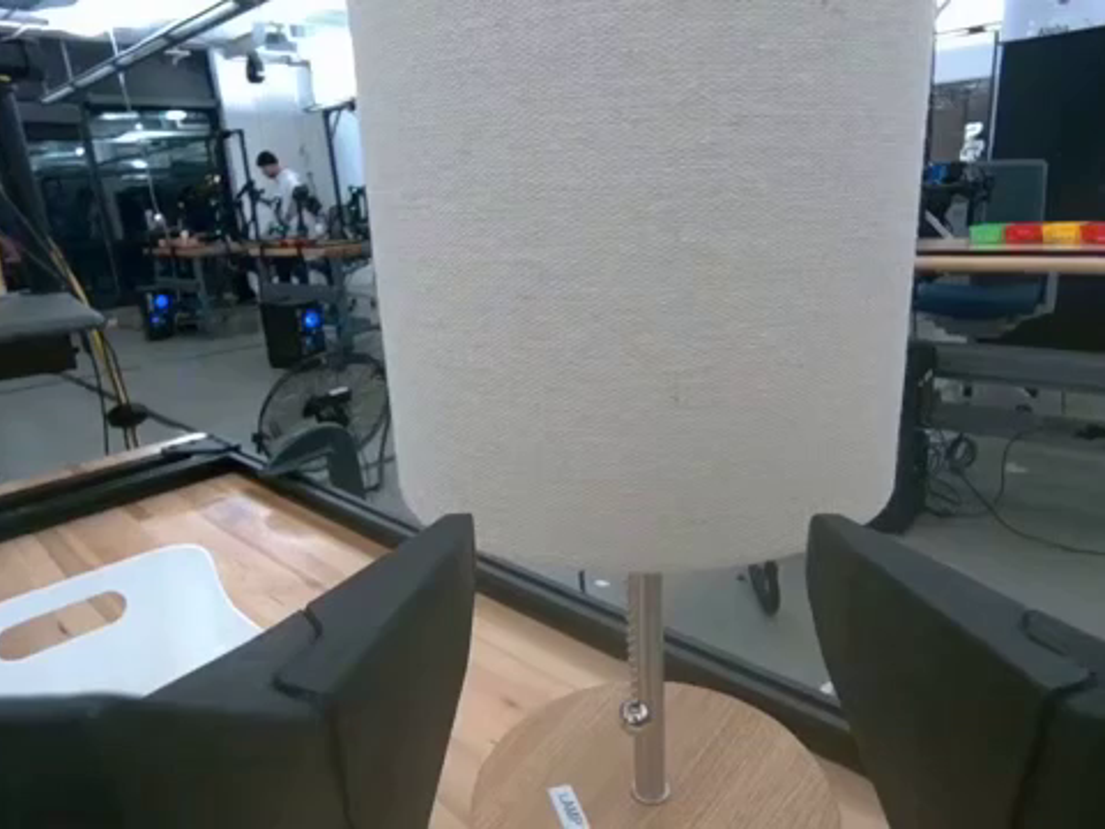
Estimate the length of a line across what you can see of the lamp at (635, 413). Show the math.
Physical size ≈ 13.4 cm
Edge pixels: (394, 413), (896, 413)
Size in pixels = 896 − 394 = 502 px
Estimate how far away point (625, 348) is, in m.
0.183
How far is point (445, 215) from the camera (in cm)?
18.3
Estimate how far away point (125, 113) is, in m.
4.454
